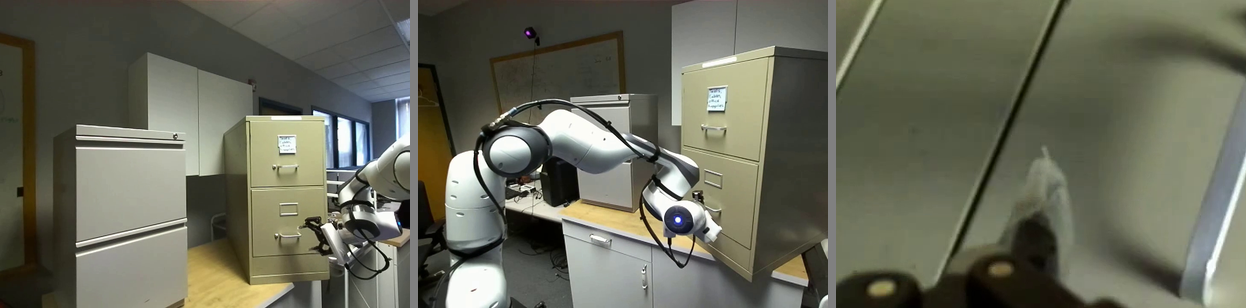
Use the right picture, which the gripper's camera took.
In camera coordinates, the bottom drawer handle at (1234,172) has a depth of 22.0 cm.
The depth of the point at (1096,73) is 27.7 cm.
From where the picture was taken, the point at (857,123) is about 30.7 cm away.
